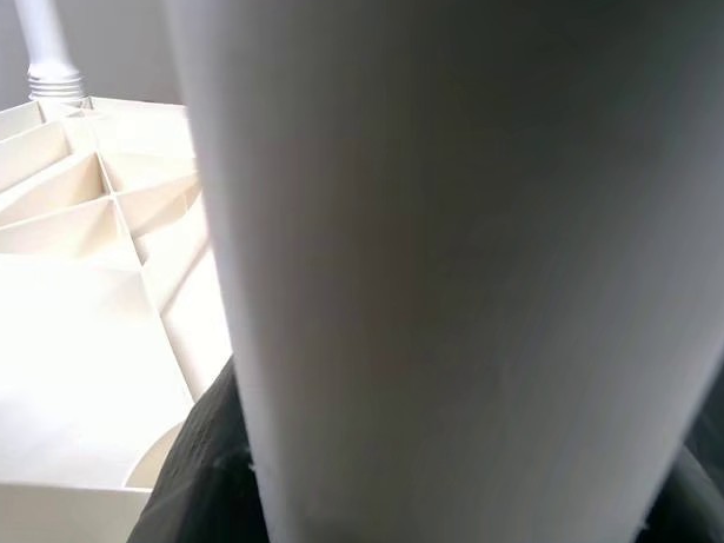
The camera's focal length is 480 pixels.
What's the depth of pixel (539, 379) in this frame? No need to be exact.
approximately 2 in
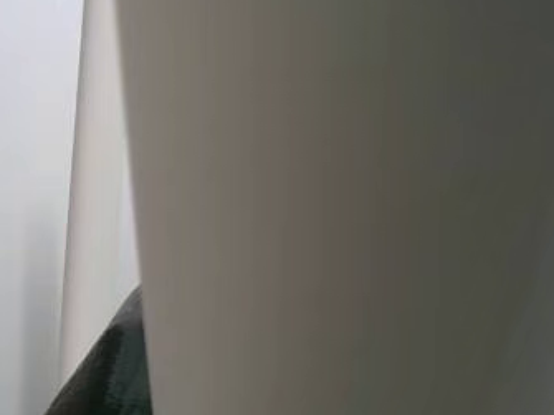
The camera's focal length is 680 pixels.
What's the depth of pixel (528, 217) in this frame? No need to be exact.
approximately 2 in
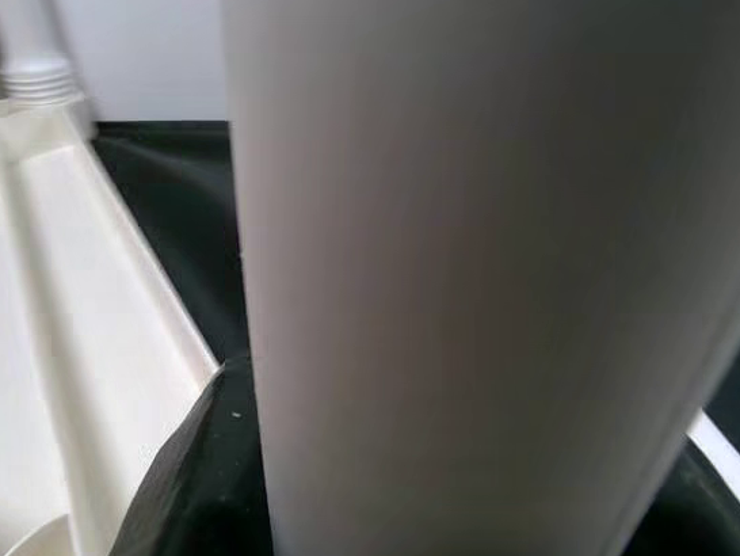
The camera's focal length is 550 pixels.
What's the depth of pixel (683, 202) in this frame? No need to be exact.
approximately 2 in
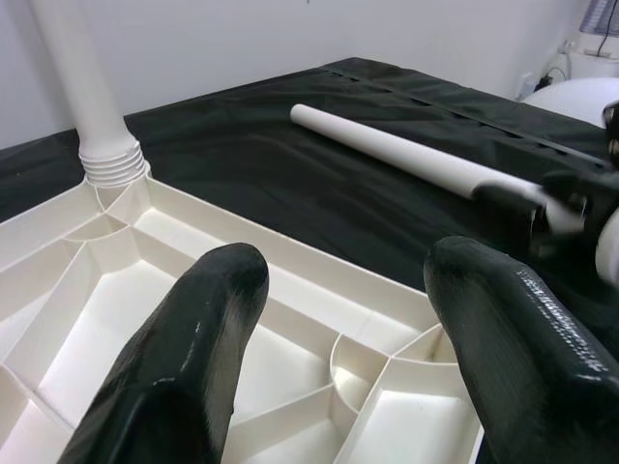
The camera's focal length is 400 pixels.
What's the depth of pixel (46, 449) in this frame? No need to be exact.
approximately 7 in
